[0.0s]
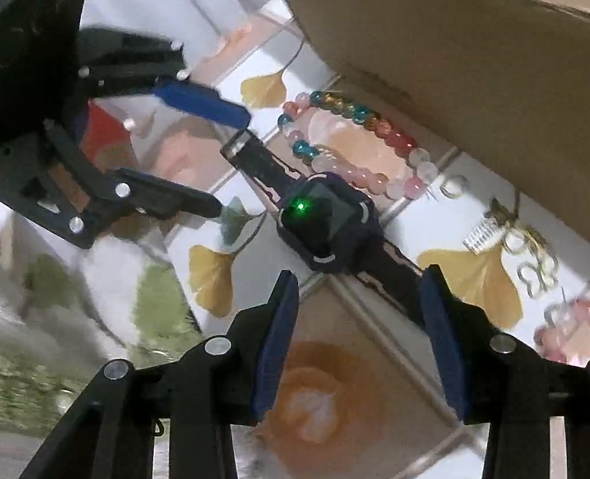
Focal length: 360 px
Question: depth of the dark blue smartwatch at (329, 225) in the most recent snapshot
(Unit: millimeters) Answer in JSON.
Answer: {"answer_mm": 146}

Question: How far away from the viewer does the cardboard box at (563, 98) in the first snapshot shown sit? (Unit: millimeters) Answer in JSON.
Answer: {"answer_mm": 66}

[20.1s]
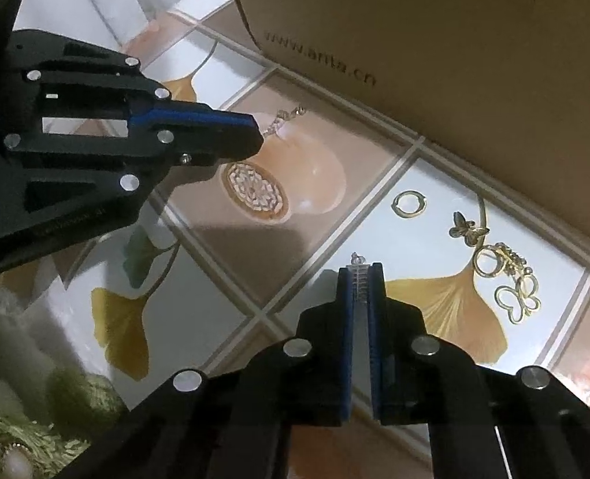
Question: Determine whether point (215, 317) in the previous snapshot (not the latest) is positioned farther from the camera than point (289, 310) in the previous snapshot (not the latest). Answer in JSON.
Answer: {"answer": true}

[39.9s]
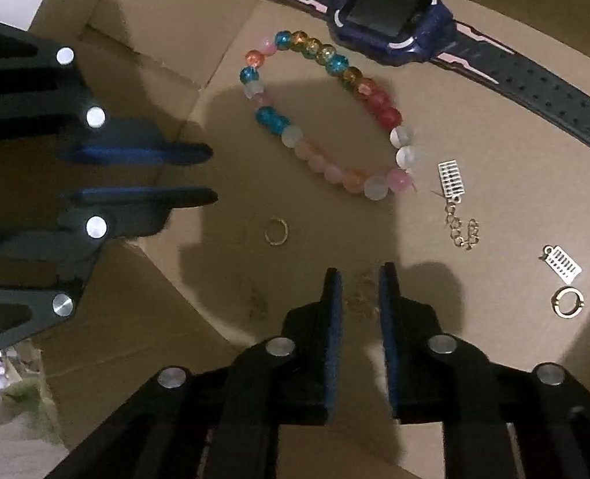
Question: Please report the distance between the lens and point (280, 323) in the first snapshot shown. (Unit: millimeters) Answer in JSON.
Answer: {"answer_mm": 99}

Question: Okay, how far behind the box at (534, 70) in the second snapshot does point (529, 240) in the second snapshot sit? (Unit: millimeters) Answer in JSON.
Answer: {"answer_mm": 41}

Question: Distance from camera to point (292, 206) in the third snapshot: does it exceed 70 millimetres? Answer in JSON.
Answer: {"answer": true}

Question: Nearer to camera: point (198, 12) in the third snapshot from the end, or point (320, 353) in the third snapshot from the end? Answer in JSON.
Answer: {"answer": "point (320, 353) in the third snapshot from the end"}

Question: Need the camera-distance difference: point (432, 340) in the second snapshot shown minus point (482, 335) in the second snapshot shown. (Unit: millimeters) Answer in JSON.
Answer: {"answer_mm": -33}

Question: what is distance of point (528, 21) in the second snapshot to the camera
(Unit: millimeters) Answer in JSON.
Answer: {"answer_mm": 67}

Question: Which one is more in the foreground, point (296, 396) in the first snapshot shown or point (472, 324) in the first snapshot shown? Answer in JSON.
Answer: {"answer": "point (472, 324) in the first snapshot shown"}

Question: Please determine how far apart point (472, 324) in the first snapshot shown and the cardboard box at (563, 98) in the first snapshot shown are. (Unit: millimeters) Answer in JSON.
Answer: {"answer_mm": 65}

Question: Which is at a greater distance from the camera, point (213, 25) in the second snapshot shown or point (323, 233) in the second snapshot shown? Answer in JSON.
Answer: {"answer": "point (213, 25) in the second snapshot shown"}

